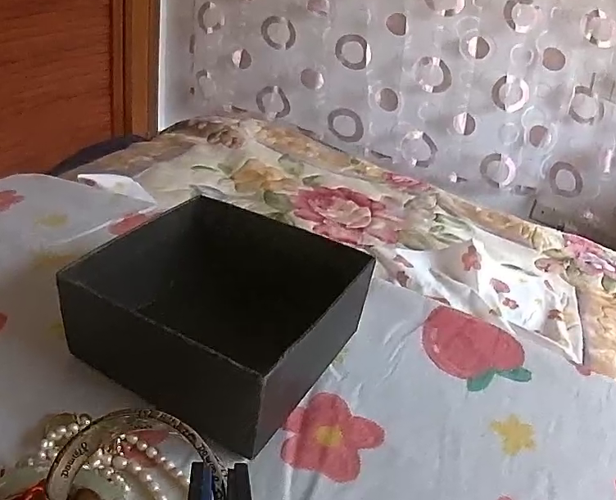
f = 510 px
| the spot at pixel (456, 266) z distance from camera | 95 centimeters |
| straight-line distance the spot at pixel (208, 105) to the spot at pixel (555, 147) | 154 centimeters |
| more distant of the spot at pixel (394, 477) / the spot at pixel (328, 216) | the spot at pixel (328, 216) |
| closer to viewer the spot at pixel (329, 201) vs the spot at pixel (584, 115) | the spot at pixel (329, 201) |
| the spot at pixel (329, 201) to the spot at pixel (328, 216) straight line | 8 centimeters |
